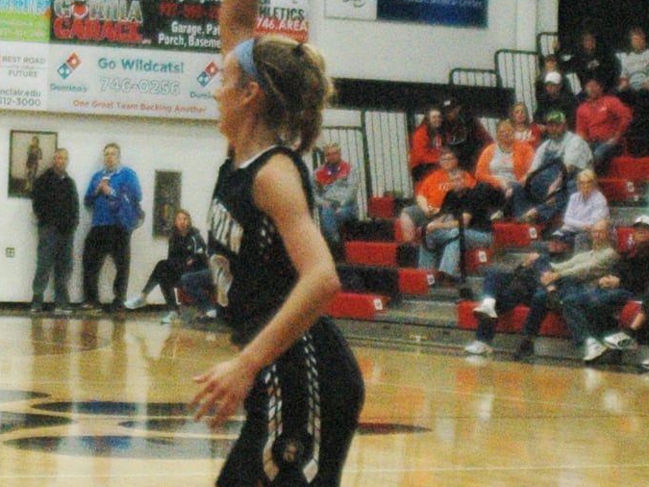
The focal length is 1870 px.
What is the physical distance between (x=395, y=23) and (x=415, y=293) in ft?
17.0

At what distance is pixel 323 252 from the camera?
143 inches

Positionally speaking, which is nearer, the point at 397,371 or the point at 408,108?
the point at 397,371

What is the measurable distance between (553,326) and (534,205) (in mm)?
1896

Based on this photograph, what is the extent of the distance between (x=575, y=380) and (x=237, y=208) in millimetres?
10237

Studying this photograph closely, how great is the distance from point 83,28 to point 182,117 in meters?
1.55

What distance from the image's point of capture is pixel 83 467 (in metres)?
8.29

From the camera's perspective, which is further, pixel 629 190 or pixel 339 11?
pixel 339 11

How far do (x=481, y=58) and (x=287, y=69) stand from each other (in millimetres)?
19130

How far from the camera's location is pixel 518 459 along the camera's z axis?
9145 mm

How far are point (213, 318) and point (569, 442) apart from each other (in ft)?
29.8

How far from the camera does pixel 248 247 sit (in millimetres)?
3839

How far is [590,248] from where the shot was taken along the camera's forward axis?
1599cm

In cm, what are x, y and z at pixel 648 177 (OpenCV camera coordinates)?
(310, -63, 1812)

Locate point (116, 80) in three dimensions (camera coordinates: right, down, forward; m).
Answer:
(-2.34, -1.83, 21.00)

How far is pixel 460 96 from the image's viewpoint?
878 inches

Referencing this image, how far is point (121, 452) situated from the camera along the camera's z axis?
8.83m

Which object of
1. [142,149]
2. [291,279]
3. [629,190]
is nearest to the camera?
[291,279]

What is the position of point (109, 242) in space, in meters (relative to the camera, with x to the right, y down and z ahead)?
(-2.39, -0.02, 20.68)

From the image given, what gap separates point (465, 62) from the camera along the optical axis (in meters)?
22.7

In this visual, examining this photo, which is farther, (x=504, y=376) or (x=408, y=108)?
(x=408, y=108)

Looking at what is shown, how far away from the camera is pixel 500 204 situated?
58.9 feet

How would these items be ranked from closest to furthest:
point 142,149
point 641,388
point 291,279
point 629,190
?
point 291,279
point 641,388
point 629,190
point 142,149
